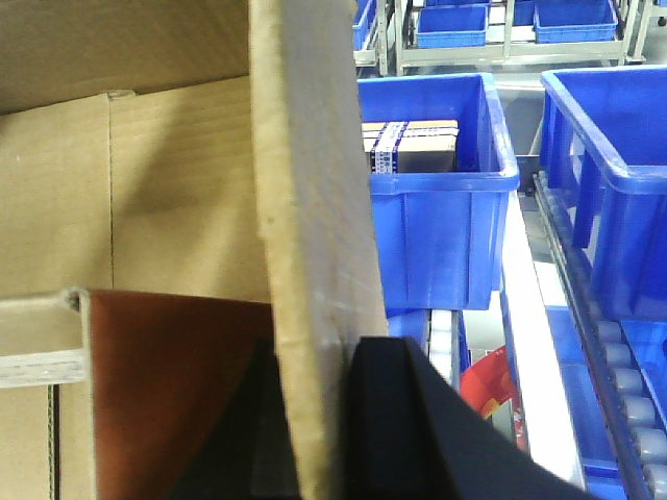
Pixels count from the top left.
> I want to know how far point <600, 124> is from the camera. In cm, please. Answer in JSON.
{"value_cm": 82.6}
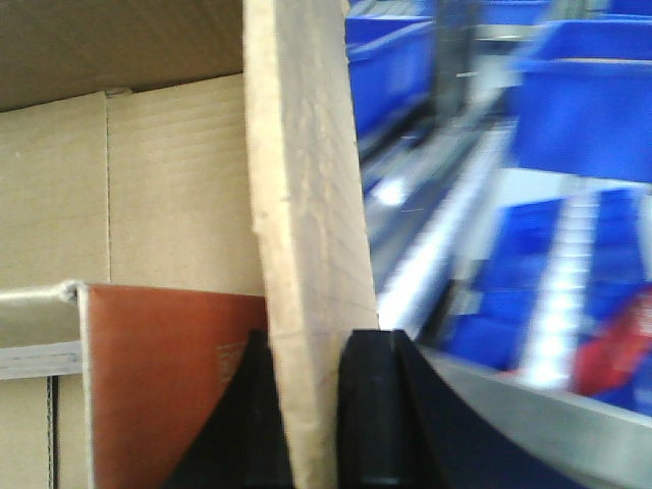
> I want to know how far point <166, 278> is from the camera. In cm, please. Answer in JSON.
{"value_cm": 29.1}
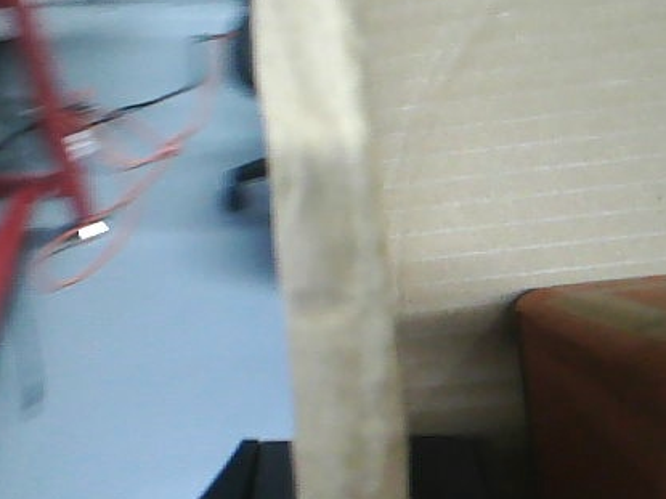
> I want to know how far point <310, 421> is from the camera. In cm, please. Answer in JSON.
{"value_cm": 6.9}
